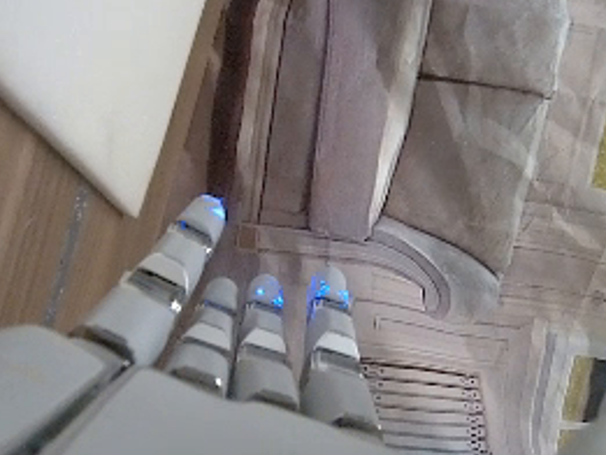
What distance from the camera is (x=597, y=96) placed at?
0.561 m

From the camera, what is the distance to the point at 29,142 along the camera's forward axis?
9.58 inches

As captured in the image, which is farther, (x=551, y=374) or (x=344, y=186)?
(x=551, y=374)

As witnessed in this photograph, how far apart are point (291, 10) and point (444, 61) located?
0.576 ft

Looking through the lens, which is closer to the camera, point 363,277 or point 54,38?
point 54,38

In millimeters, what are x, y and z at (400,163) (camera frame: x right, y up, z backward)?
(114, 66, -606)

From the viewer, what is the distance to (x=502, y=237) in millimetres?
592

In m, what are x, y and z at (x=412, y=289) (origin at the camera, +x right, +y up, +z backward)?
(0.124, -0.066, -0.578)

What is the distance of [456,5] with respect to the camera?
580 mm

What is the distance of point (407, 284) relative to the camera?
1.890ft

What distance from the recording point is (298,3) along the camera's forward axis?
590 mm

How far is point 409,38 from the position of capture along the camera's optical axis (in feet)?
1.955

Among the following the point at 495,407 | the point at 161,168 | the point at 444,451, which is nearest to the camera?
the point at 161,168

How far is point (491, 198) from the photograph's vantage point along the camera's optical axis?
0.590 metres

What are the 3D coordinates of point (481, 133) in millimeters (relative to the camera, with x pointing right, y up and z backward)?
(201, 95, -586)

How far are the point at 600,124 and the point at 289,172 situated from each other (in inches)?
13.40

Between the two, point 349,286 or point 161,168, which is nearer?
point 161,168

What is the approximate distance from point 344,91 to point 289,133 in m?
0.079

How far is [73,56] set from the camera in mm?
243

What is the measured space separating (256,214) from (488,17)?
0.318 metres

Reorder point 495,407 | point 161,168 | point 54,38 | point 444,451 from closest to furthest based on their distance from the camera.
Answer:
point 54,38 < point 161,168 < point 444,451 < point 495,407

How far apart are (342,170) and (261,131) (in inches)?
3.70

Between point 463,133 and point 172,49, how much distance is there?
34.0cm
